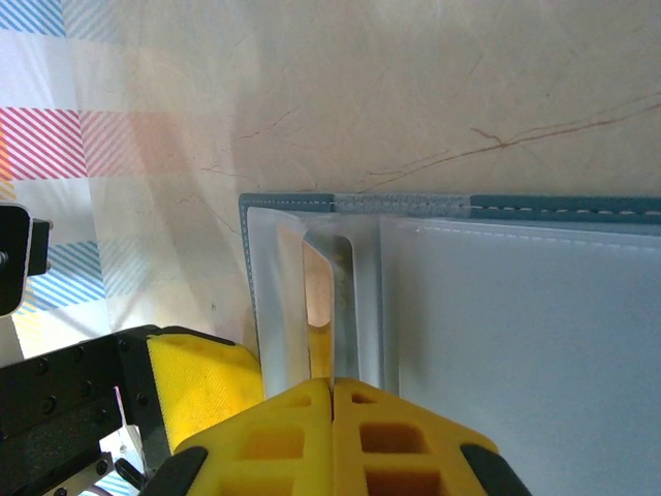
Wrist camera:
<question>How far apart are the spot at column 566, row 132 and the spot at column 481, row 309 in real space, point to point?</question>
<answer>Approx. 1.5 in</answer>
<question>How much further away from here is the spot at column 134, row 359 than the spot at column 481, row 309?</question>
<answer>Approx. 3.9 in</answer>
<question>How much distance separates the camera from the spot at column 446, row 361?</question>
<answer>Approx. 3.7 in</answer>
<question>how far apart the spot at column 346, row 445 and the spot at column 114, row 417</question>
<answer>Approx. 6.4 in</answer>
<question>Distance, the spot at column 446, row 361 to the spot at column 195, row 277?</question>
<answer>Approx. 6.6 in</answer>
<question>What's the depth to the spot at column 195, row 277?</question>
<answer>Approx. 9.0 in</answer>
